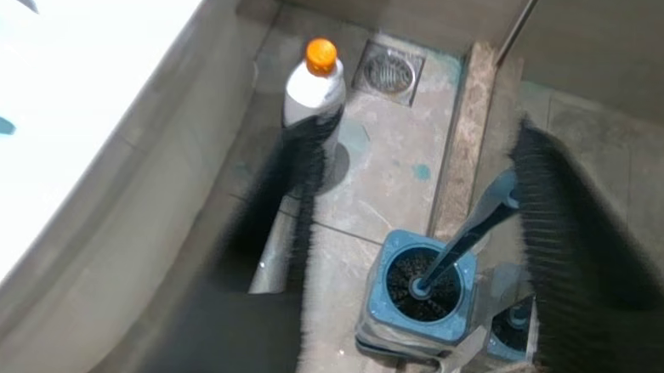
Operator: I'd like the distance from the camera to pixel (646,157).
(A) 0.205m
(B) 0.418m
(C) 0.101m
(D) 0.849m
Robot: D
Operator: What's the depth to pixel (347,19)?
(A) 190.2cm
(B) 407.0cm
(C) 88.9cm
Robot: C
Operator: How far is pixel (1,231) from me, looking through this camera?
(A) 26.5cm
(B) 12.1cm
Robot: A
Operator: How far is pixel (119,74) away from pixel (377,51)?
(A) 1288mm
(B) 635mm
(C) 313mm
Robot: B
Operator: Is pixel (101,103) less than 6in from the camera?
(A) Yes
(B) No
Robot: B
